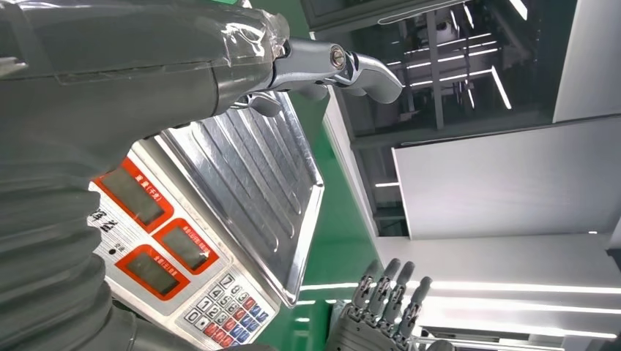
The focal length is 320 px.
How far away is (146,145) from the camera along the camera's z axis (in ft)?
0.759
